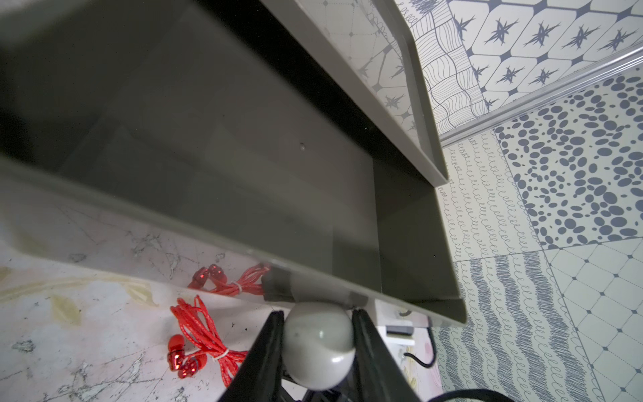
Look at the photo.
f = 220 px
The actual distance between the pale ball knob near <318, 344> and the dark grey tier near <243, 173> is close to 8 cm.
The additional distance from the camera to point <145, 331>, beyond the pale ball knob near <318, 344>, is 11 cm.
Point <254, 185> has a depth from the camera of 12 cm.
